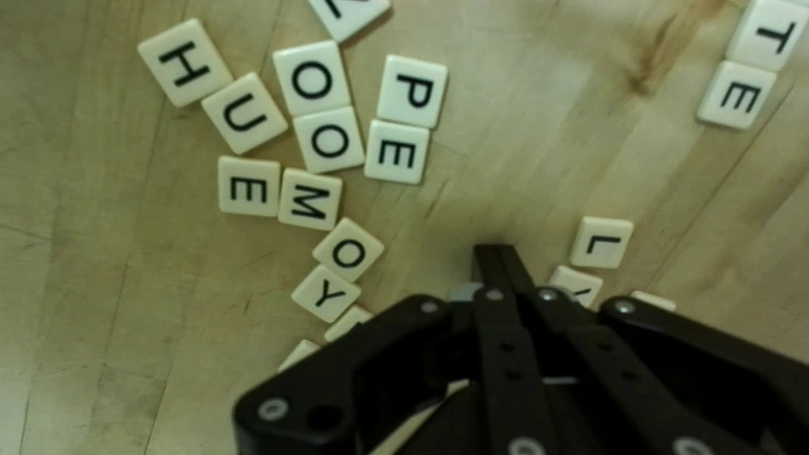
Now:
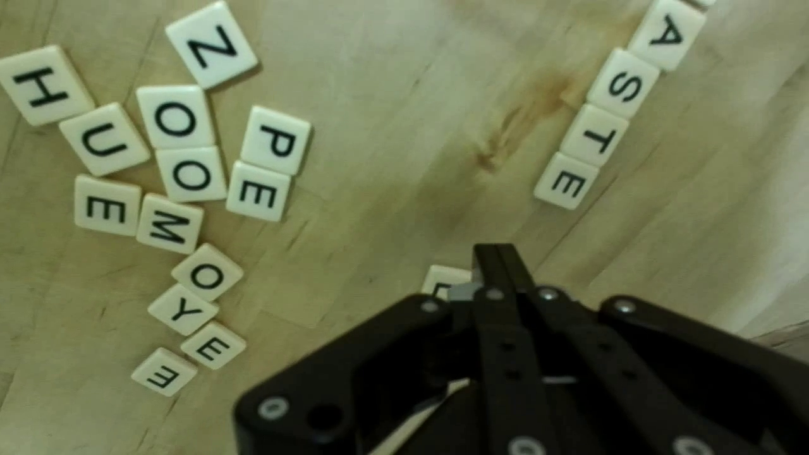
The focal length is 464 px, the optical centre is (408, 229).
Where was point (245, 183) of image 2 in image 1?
[383, 143]
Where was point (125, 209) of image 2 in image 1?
[266, 187]
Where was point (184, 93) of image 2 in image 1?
[319, 50]
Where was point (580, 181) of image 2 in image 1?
[754, 91]
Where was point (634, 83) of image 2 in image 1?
out of view
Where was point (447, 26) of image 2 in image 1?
out of view
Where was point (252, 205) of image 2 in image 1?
[391, 167]
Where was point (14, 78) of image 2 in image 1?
[159, 58]
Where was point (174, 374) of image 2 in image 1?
hidden
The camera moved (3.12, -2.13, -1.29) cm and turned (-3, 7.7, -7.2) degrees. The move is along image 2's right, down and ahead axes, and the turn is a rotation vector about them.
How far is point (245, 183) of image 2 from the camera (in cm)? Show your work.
Match in image 1: (383, 143)
Lens distortion: small
Without the rotation = (383, 143) rotated by (3, -7.7, 7.2) degrees = (332, 110)
Disparity in x = 332 - 245 = 87 px
Pixels from centre = 332 - 408 = -76 px
Depth = (focal length * move right - pixels from centre * move ahead) / disparity = (464 * 3.12 - (-76) * (-1.29)) / 87 = (1447.68 - 98.04) / 87 = 1349.64 / 87 = 15.5 cm
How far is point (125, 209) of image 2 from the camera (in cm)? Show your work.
Match in image 1: (266, 187)
Lens distortion: small
Without the rotation = (266, 187) rotated by (3, -7.7, 7.2) degrees = (202, 137)
Disparity in x = 202 - 125 = 77 px
Pixels from centre = 202 - 408 = -206 px
Depth = (focal length * move right - pixels from centre * move ahead) / disparity = (464 * 3.12 - (-206) * (-1.29)) / 77 = (1447.68 - 265.74) / 77 = 1181.94 / 77 = 15.3 cm
